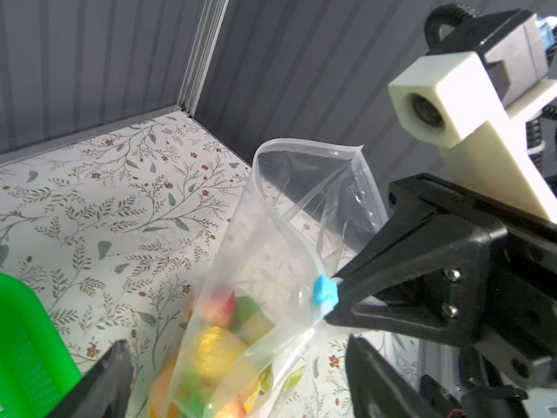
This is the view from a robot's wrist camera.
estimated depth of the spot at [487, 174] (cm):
15.3
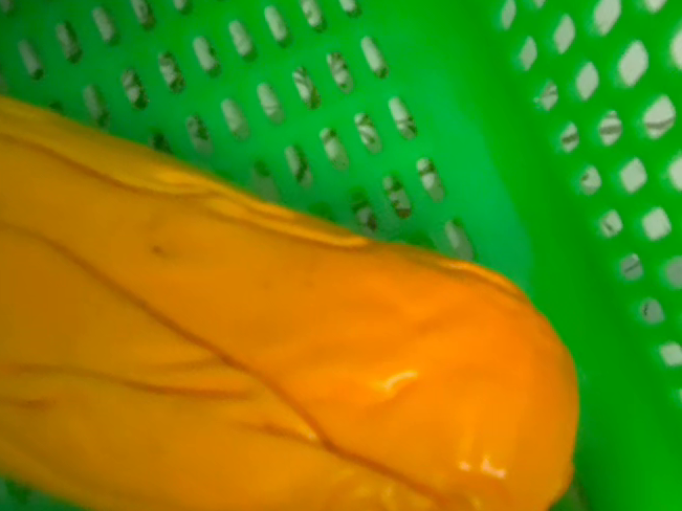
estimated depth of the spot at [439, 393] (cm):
8.7
